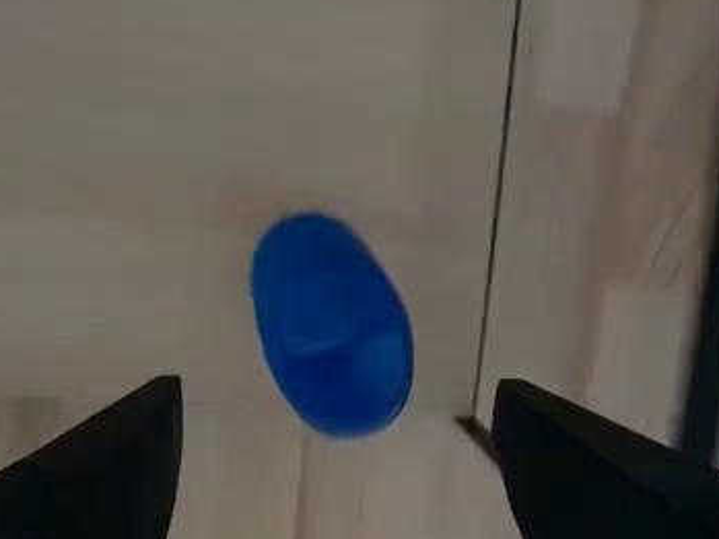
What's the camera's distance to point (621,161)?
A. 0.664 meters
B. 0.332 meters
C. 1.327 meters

B. 0.332 meters

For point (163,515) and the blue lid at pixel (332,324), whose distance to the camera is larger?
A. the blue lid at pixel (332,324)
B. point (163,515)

A. the blue lid at pixel (332,324)

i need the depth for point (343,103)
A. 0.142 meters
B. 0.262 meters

B. 0.262 meters

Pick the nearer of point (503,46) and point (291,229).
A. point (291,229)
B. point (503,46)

A. point (291,229)

